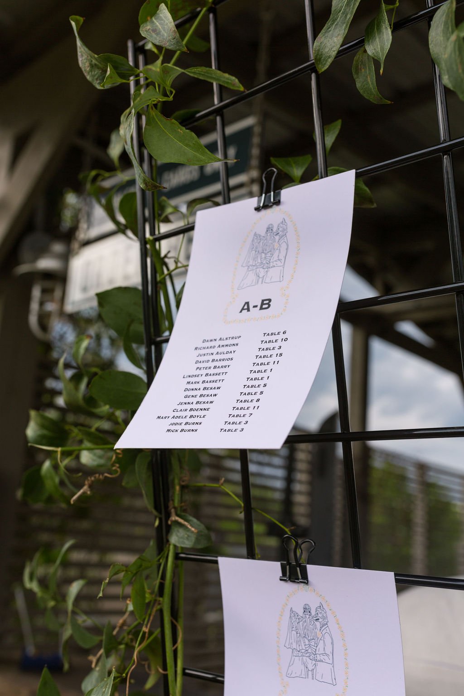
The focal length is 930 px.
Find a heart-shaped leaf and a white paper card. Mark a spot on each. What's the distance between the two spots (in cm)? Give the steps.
Heart-shaped leaf: pixel (174, 142), depth ≈ 60.0 cm
White paper card: pixel (249, 321), depth ≈ 62.3 cm
Gap in the image plane ≈ 12.5 cm
Depth gap = 62.3 − 60.0 = 2.3 cm
Distance = √(gap in the image plane² + depth gap²) = √(12.5² + 2.3²) = 12.7 cm
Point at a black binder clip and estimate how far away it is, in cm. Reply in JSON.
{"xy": [297, 565], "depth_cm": 59.6}
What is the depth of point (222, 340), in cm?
62.9
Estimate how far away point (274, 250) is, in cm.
63.2
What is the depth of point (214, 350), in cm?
62.7
